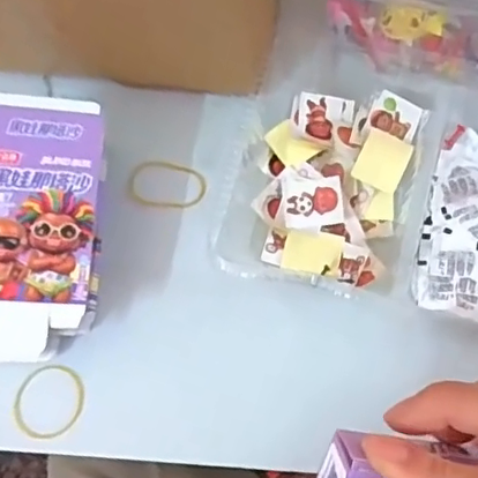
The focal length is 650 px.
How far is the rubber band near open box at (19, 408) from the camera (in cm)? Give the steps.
Opposite edges: (48, 364), (48, 439)
True span: about 4.6 cm
Apparent span = 439 - 364 = 75 px
Depth = focal length * true span / apparent span = 650 * 4.6 / 75 = 39.9 cm
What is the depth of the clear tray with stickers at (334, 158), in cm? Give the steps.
Opposite edges: (335, 50), (286, 279)
True span: about 15.3 cm
Apparent span = sqrt((335 - 286)^2 + (279 - 50)^2) = 234 px
Depth = focal length * true span / apparent span = 650 * 15.3 / 234 = 42.5 cm
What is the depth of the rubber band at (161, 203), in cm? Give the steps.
Opposite edges: (128, 180), (206, 189)
True span: about 5.3 cm
Apparent span = sqrt((206 - 128)^2 + (189 - 180)^2) = 79 px
Depth = focal length * true span / apparent span = 650 * 5.3 / 79 = 43.6 cm
